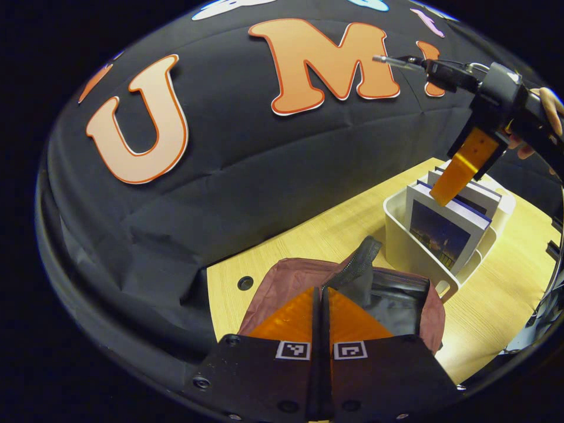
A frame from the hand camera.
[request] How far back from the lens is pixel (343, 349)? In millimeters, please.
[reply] 57 mm.
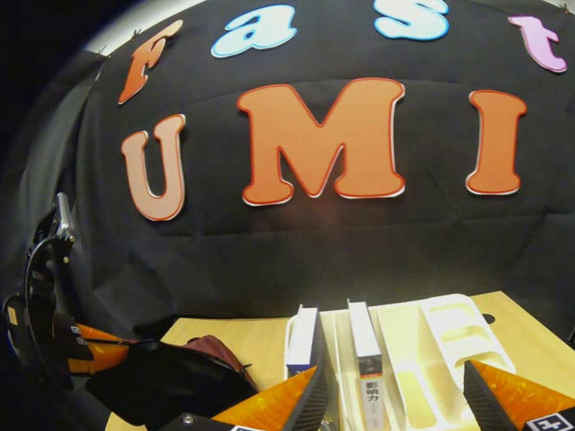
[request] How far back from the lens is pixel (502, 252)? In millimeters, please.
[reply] 548 mm.
